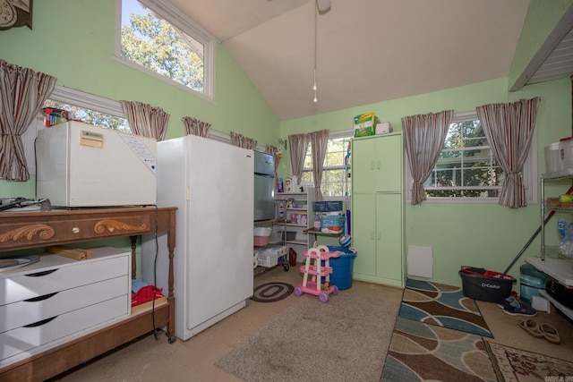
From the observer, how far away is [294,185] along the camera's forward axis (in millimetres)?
4012

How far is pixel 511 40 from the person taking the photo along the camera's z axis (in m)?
2.50

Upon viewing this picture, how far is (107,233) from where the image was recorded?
1.42 m

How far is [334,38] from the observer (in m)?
2.87

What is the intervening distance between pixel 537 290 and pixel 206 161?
355 cm

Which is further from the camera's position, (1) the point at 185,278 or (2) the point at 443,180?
(2) the point at 443,180

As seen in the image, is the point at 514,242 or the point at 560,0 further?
the point at 514,242

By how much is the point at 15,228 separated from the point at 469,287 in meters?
3.82

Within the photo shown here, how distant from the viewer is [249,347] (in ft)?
5.71

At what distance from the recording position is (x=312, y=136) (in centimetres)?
400

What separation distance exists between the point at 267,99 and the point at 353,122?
1543 mm

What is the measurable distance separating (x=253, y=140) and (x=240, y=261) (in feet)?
6.84

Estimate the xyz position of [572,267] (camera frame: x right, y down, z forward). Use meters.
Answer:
(2.53, 0.67, 2.02)

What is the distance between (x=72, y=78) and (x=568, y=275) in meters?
4.28

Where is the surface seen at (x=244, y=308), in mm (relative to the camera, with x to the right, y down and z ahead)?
(-431, 1213, 2369)

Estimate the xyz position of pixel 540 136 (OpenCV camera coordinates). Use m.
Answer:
(2.90, -0.62, 2.62)

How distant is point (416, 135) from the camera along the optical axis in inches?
125

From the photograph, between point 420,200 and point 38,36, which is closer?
point 38,36

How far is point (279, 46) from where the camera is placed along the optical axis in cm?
311

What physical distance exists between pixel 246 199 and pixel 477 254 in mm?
2957

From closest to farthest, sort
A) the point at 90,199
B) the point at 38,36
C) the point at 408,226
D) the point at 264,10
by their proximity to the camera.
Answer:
the point at 90,199, the point at 38,36, the point at 264,10, the point at 408,226

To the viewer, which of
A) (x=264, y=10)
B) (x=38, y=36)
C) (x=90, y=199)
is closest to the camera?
(x=90, y=199)

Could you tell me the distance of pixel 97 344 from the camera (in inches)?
54.5
